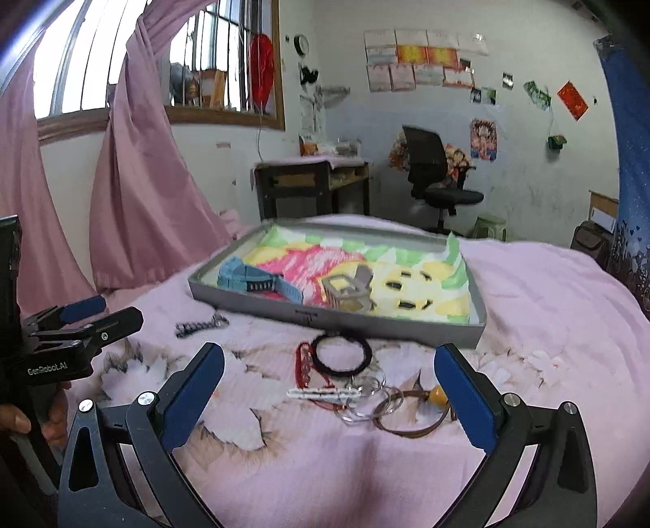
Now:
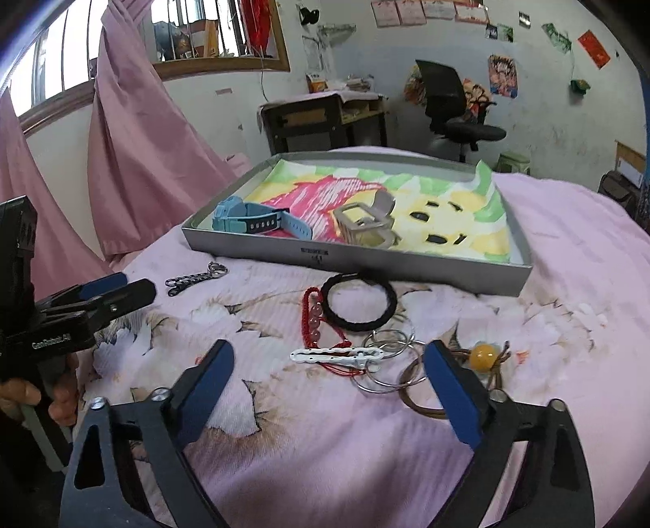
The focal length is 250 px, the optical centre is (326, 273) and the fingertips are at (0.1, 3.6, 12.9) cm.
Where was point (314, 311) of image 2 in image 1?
[305, 360]
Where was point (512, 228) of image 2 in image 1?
[473, 293]
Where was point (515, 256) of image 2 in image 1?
[474, 317]
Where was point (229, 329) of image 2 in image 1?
[237, 370]
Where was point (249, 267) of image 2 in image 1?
[250, 322]
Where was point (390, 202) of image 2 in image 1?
[369, 275]
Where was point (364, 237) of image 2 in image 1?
[346, 303]
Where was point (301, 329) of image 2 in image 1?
[295, 374]
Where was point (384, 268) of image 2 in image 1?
[362, 329]
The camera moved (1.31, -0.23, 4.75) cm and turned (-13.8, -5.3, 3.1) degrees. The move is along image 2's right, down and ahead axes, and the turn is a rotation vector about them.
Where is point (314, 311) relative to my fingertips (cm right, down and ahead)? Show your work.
Match in image 1: (305, 360)
Lens distortion: small
Corrected for the turn = (305, 360) rotated by (13.8, 5.3, -3.1) degrees = (332, 297)
Disparity in x = 332 - 314 = 18 px
Pixels from centre = 332 - 326 = 6 px
Depth = (focal length * move right - pixels from centre * move ahead) / disparity = (250 * 1.31 - 6 * 4.75) / 18 = (327.5 - 28.5) / 18 = 299 / 18 = 16.6 cm
Right of the camera = (x - centre x) * depth / focal length = (314 - 326) * 16.6 / 250 = -0.8 cm
Down from the camera = (y - centre y) * depth / focal length = (311 - 273) * 16.6 / 250 = 2.5 cm
From the fingertips = (right, down, depth) - fingertips = (-0.8, 2.5, 16.6) - (0.1, 3.6, 12.9) = (-0.9, -1.1, 3.7) cm
Between the fingers? no
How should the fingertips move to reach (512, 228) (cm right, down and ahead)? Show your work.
Match in image 1: (473, 293)
Lens distortion: too large to triangulate
Depth by eye ~ 20.2 cm
Right of the camera ~ 19.2 cm
Down from the camera ~ -4.7 cm
From the fingertips = (right, down, depth) - fingertips = (19.2, -4.7, 20.2) - (0.1, 3.6, 12.9) = (19.1, -8.3, 7.3) cm
Between the fingers? no
